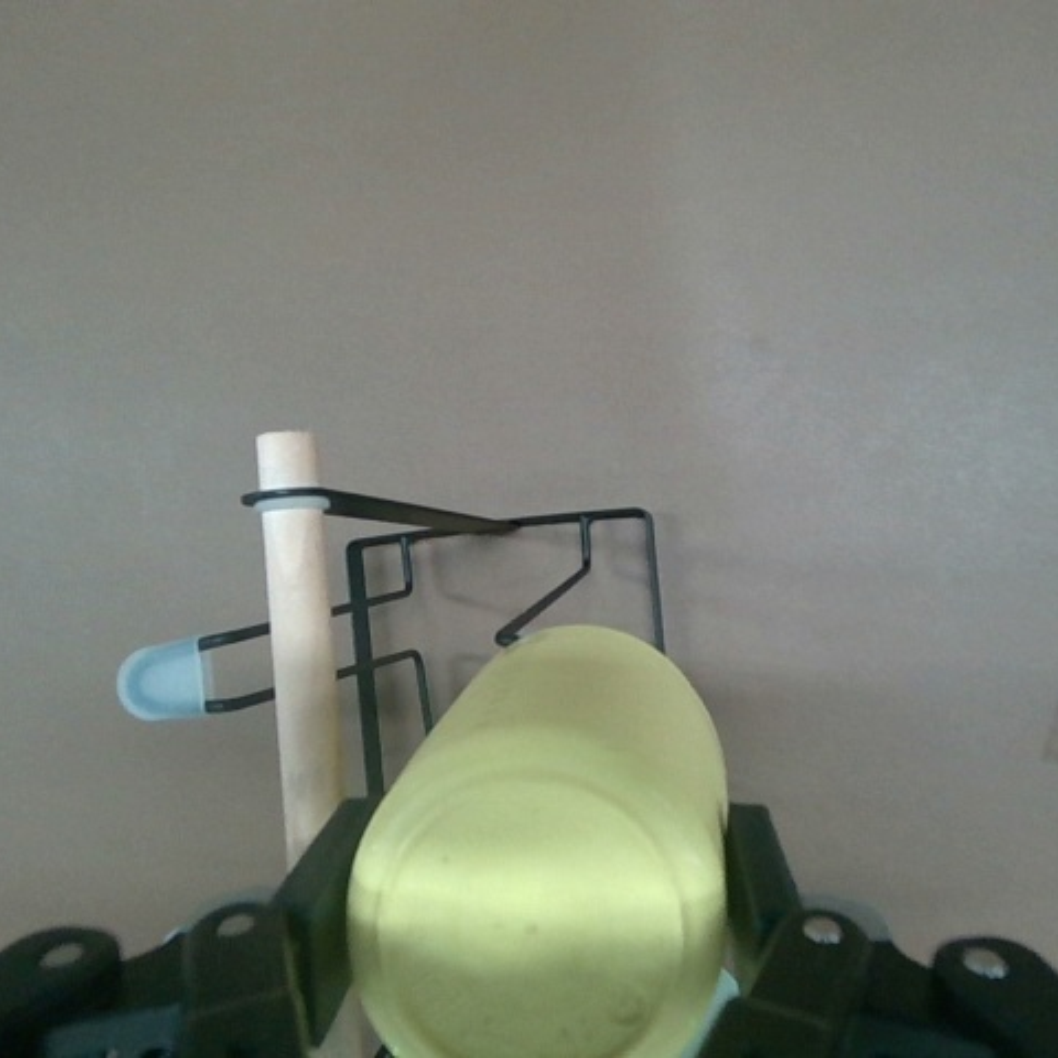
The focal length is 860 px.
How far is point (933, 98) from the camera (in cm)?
34.1
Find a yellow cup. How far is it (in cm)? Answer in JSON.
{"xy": [536, 862], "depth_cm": 12.3}
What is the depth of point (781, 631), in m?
0.344
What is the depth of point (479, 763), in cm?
12.6
